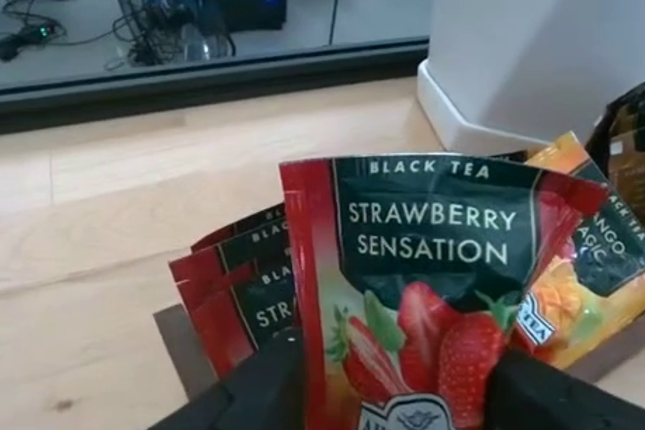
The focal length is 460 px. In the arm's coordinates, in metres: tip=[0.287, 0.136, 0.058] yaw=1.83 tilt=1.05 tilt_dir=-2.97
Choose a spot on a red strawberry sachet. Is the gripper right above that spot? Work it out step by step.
Red strawberry sachet: at (419, 304)
Where the gripper would land: (373, 337)
Gap right in the image: about 0.002 m
Gap up in the image: about -0.008 m (measured parallel to the ground, though from here the point appears above the landing spot)
Image right, in the arm's axes = (cos(yaw), sin(yaw)) = (cos(1.83), sin(1.83)) = (-0.256, 0.967)
Image up, in the arm's axes = (-sin(yaw), cos(yaw)) = (-0.967, -0.256)
Move = gap right * image right + gap up * image up = 0.002 * (-0.256, 0.967) + (-0.008) * (-0.967, -0.256) = (0.007, 0.004) m
Target = tip + move = (0.287, 0.136) + (0.007, 0.004) = (0.294, 0.140) m
Distance to move = sqrt(0.007^2 + 0.004^2) = 0.008 m
Lined up (within 0.02 m)? 0.008 < 0.02, so yes
